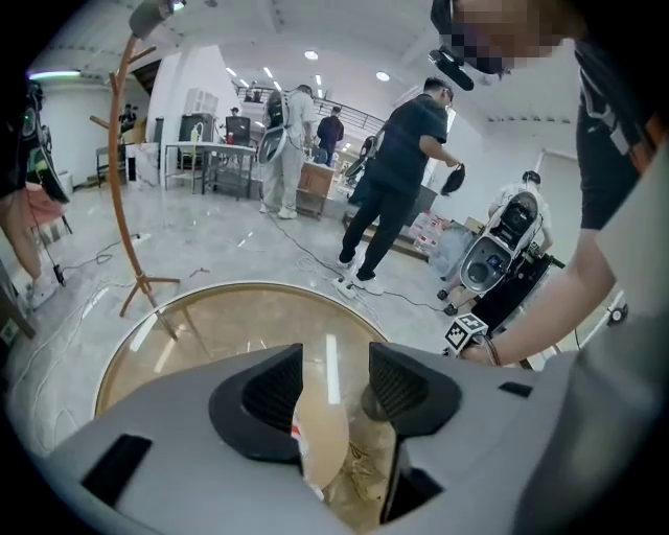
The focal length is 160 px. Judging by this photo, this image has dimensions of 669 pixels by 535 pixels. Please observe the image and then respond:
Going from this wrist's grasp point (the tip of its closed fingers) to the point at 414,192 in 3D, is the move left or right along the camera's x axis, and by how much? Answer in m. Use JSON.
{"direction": "right", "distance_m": 0.535}

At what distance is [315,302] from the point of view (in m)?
0.415

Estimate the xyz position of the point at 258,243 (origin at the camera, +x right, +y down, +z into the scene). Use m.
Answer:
(-0.715, -0.198, 1.367)

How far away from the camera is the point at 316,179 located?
2061 millimetres

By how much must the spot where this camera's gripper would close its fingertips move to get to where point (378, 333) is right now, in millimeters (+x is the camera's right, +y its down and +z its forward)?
(101, 120, 260)

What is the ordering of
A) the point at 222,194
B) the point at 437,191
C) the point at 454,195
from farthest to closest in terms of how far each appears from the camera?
the point at 437,191
the point at 454,195
the point at 222,194

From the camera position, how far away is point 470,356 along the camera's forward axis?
0.263m

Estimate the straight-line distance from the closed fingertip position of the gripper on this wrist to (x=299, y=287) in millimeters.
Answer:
316

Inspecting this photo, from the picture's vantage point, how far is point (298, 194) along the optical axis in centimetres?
225.8

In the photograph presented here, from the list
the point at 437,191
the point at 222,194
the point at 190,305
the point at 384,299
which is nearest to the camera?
the point at 190,305

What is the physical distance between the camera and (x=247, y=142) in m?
2.049

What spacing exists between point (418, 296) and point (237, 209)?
2.454 m

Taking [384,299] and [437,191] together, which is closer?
[384,299]

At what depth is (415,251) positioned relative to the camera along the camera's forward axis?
7.908 ft

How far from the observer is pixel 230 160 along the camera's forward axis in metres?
2.045

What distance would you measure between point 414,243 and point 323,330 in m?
2.660

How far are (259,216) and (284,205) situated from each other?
36.4 centimetres

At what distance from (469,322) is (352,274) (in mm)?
1152

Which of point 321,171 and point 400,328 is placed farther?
point 321,171

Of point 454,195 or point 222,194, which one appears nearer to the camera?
point 222,194

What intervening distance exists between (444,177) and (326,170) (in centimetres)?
300.1

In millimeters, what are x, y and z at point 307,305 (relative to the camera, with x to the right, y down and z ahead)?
(-75, 109, 411)

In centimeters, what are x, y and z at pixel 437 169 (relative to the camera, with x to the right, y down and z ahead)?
(260.4, -245.3, 325.0)

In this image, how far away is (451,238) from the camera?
203.7cm

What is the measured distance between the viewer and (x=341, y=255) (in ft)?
4.847

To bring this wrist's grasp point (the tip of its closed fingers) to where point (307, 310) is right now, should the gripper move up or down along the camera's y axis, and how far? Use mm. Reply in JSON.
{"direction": "down", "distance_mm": 69}

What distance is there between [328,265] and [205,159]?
2660 millimetres
